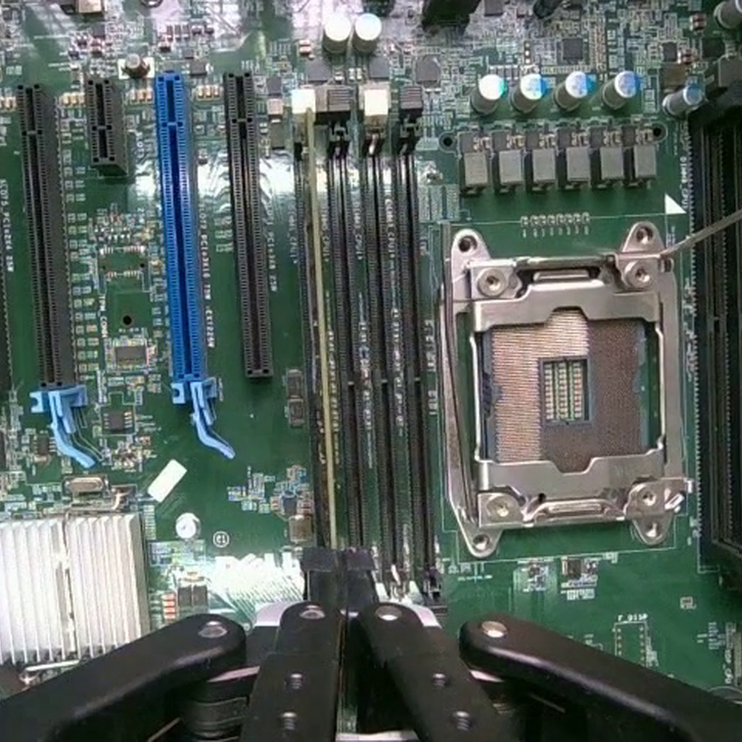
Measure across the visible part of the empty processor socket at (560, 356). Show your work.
True size ~ 8.4 cm
Edges: (554, 258), (571, 523)
Size in the image = sqrt((571 - 554)**2 + (523 - 258)**2) = 266 px
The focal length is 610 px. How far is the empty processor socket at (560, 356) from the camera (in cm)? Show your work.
Depth = focal length * true size / size in the image = 610 * 8.4 / 266 = 19.3 cm
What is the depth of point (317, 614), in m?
0.11
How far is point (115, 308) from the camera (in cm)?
19.1
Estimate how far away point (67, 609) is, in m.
0.19
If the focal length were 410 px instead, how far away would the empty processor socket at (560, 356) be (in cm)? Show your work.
Depth = focal length * true size / size in the image = 410 * 8.4 / 266 = 12.9 cm
